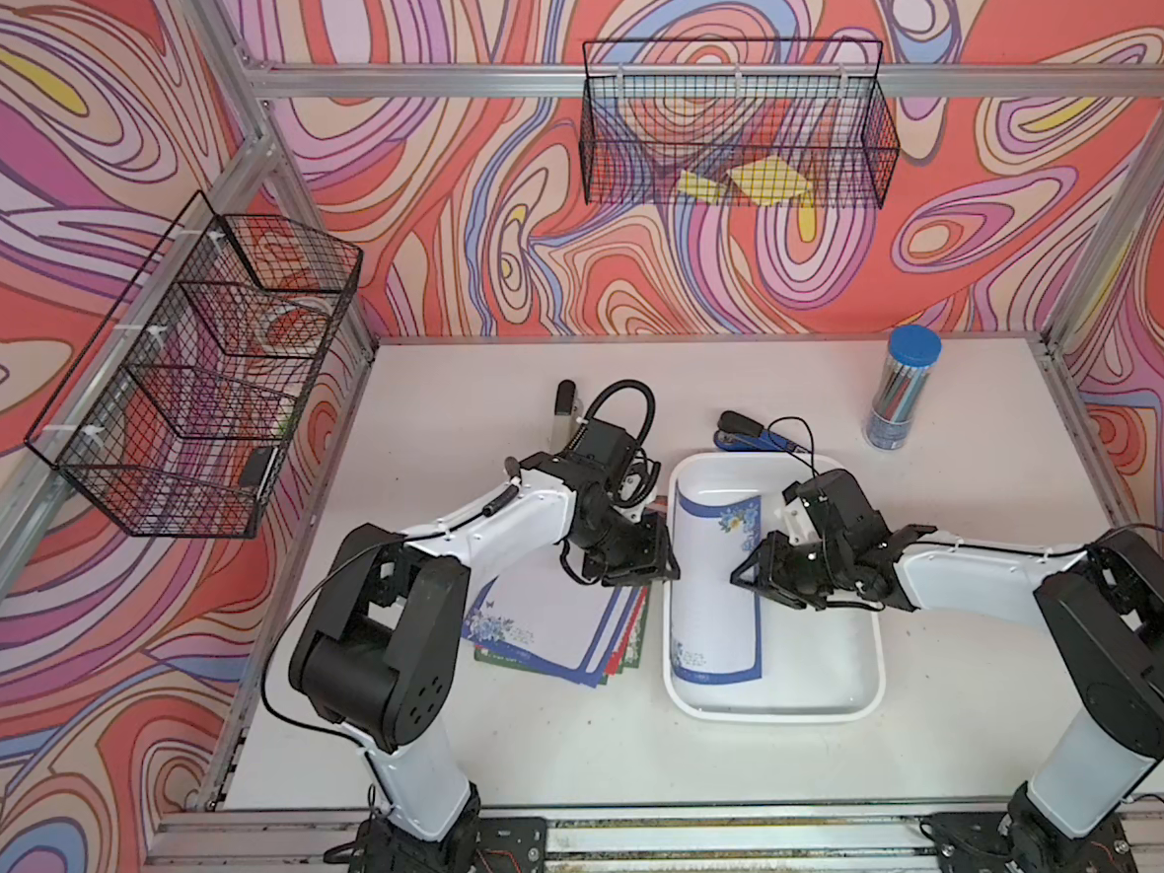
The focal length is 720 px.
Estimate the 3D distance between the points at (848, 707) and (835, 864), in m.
0.160
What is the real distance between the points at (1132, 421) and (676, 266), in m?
0.729
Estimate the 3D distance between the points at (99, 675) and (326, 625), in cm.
40.3
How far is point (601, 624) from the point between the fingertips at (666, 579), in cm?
10.3
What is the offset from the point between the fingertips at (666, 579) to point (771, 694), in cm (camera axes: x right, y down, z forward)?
12.5, 12.7, -4.0
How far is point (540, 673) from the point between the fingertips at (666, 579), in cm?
18.7
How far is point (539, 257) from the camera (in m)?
1.149
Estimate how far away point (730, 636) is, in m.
0.878
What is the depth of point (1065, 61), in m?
0.925
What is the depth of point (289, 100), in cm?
94.0
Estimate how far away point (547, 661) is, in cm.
87.7
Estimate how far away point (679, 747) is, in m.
0.829
